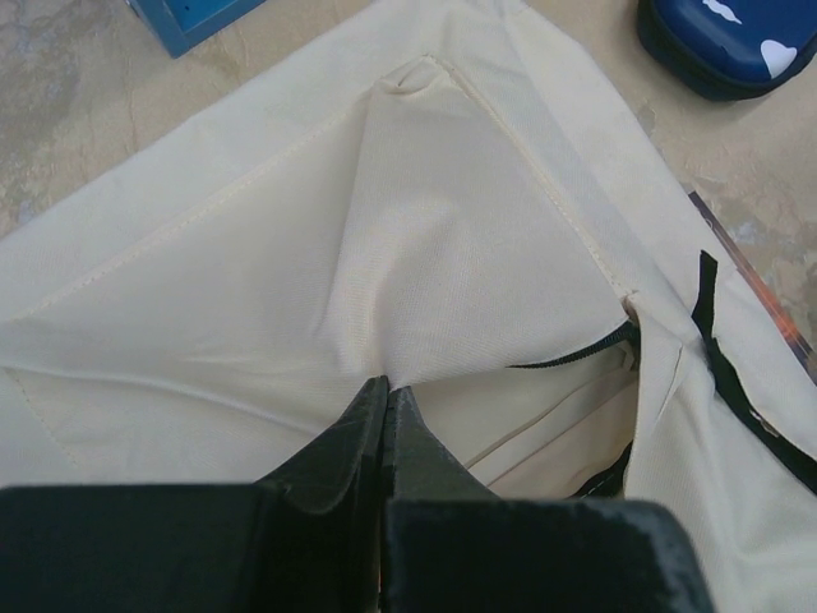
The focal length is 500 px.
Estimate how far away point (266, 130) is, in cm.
24.1
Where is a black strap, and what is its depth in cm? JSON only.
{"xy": [742, 405], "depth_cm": 22.0}
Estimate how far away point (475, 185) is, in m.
0.203
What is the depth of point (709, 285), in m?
0.237
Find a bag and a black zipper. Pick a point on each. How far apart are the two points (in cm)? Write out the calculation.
Bag: at (432, 204), depth ~ 19.3 cm
Black zipper: at (628, 331), depth ~ 20.4 cm
Offset in the image plane ~ 9.5 cm
Depth offset = 20.4 - 19.3 = 1.1 cm
Total distance = sqrt(offset in the image plane**2 + depth offset**2) = sqrt(9.5**2 + 1.1**2) = 9.6 cm
